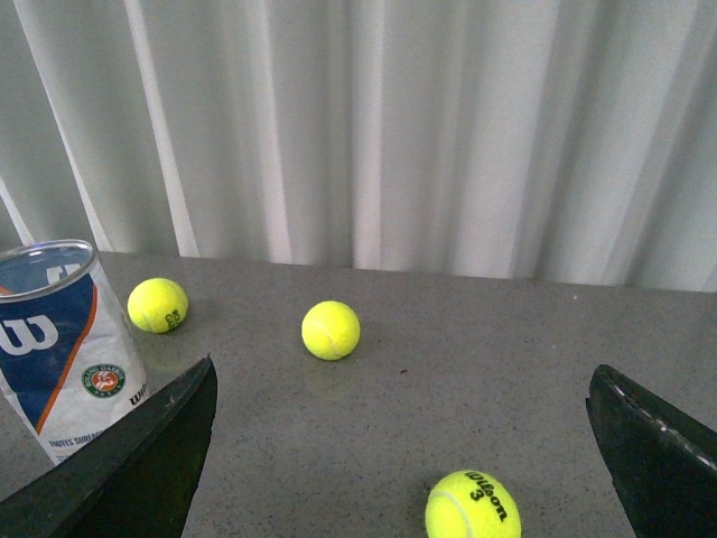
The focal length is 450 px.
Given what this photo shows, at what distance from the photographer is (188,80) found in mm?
591

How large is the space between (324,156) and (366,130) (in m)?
0.085

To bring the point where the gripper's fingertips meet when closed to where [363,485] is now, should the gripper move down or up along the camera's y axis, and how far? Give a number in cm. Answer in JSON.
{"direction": "down", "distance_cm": 16.1}

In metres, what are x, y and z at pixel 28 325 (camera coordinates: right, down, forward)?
(-0.198, 0.031, 0.265)

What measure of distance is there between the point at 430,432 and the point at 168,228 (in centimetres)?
54.5

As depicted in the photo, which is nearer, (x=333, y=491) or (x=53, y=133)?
(x=333, y=491)

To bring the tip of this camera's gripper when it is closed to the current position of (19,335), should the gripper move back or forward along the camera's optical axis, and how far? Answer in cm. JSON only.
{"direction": "forward", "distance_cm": 16.6}

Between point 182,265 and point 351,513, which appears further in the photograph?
point 182,265

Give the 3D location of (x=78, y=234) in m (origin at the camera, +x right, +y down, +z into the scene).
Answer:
(-0.482, -0.068, 0.762)

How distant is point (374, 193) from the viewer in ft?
2.112

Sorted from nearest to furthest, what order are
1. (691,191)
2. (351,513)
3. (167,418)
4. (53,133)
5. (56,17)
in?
1. (167,418)
2. (351,513)
3. (56,17)
4. (691,191)
5. (53,133)

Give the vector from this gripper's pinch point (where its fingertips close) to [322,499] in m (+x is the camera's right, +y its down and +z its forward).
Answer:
(-0.039, 0.167, 0.274)

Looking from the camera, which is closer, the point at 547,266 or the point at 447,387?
the point at 447,387

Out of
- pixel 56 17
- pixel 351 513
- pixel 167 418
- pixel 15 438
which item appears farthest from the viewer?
pixel 56 17

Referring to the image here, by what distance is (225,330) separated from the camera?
57.3 centimetres

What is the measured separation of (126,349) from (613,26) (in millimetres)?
631

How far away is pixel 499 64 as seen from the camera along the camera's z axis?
546 millimetres

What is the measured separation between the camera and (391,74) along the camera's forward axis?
0.553m

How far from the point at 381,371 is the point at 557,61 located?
0.432m

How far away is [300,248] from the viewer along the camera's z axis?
71.7 cm

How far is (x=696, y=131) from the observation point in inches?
23.07

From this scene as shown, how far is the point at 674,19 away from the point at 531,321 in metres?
0.384

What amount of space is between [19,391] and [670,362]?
0.644 metres

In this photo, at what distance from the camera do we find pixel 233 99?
0.614m

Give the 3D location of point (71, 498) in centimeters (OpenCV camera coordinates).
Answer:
(-3.9, 3.1, 6.1)

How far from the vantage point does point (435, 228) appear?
0.705 metres

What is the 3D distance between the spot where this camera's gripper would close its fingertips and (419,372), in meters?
0.423
